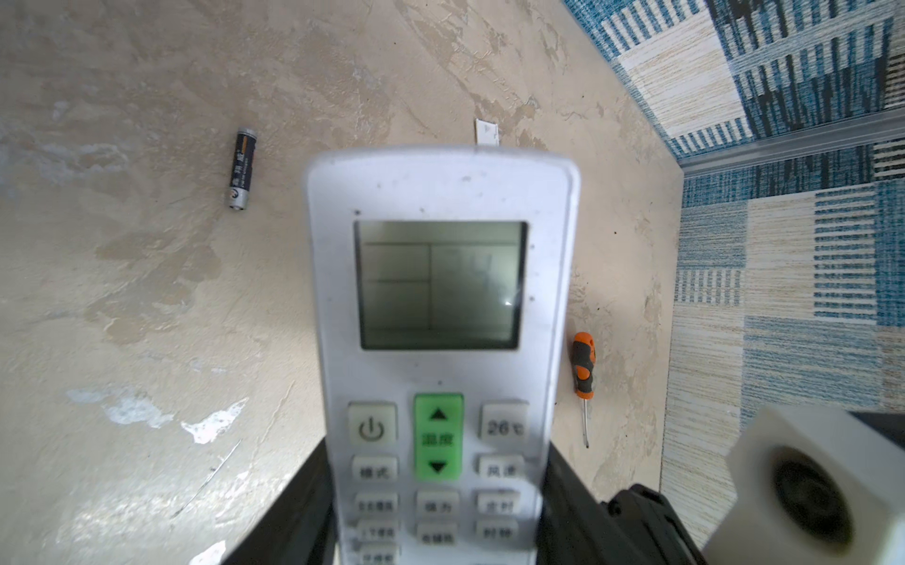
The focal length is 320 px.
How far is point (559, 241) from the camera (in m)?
0.064
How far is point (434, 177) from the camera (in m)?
0.060
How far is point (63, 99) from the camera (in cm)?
14.2
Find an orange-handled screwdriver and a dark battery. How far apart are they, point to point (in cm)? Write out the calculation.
Orange-handled screwdriver: pixel (582, 344), depth: about 38.6 cm
Dark battery: pixel (246, 138), depth: about 17.8 cm
Offset in the image plane: about 32.5 cm
Depth offset = 38.6 - 17.8 = 20.8 cm
Total distance = sqrt(offset in the image plane^2 + depth offset^2) = sqrt(32.5^2 + 20.8^2) = 38.6 cm
